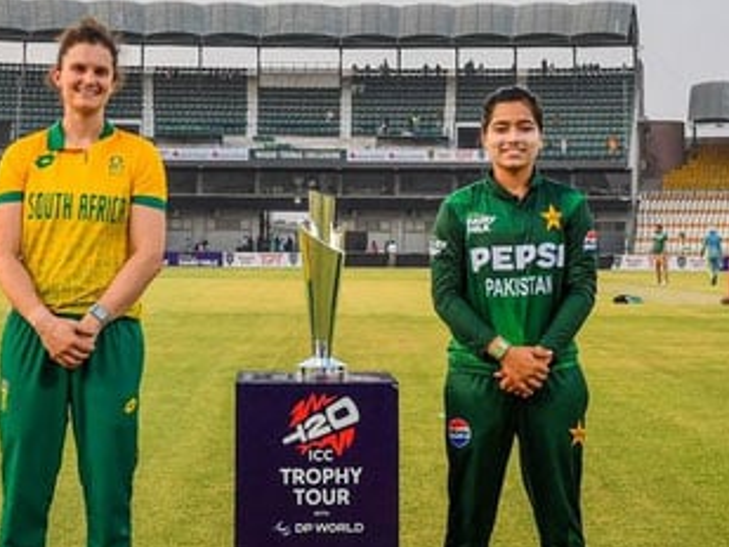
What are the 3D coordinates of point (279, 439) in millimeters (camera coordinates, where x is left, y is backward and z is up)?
(295, -4087, -573)

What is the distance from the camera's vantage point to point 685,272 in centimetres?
5197

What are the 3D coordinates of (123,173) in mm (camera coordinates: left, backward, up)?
(902, -4363, 376)

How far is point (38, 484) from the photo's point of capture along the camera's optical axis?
4.27 meters

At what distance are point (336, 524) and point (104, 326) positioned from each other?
3.58 ft

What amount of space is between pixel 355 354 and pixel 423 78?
54.4 m

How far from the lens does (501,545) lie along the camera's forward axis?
6.22 meters

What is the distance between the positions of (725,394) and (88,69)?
9036 millimetres

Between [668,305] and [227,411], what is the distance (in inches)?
702

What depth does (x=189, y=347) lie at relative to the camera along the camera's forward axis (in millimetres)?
15643

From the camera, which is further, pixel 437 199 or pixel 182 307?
pixel 437 199

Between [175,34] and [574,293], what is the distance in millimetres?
62617

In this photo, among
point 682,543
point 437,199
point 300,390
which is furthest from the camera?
point 437,199

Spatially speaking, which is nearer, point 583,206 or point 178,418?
point 583,206

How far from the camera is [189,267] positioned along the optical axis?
5543cm

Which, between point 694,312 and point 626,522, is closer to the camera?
point 626,522

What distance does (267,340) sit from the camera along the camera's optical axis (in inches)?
655

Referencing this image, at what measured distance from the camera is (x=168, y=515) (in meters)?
6.55

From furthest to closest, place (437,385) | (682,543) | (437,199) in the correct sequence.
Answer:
(437,199) → (437,385) → (682,543)

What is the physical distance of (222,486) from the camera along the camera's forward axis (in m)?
7.32

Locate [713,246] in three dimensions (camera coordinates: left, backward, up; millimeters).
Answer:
(-9881, -34913, 793)

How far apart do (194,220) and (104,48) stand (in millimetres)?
60179

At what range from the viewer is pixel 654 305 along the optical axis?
26.2 meters
